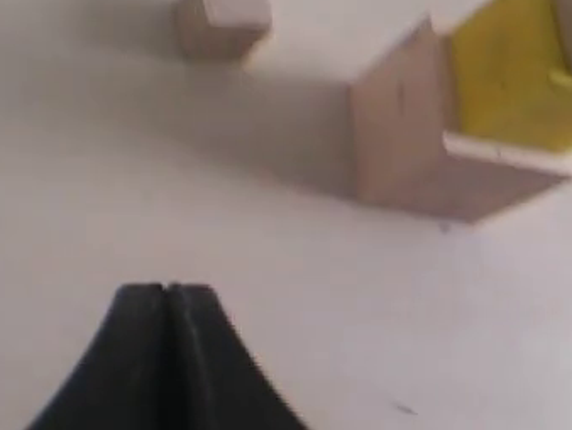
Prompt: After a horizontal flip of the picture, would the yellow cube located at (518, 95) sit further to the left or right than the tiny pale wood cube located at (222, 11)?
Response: Left.

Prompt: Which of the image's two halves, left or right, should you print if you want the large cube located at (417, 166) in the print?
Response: Right.

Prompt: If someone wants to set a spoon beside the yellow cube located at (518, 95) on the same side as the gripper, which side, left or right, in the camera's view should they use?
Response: Left.

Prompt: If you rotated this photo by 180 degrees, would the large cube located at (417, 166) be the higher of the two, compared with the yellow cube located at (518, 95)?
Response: Yes.

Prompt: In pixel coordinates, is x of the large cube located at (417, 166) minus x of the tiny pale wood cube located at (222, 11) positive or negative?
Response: Positive.

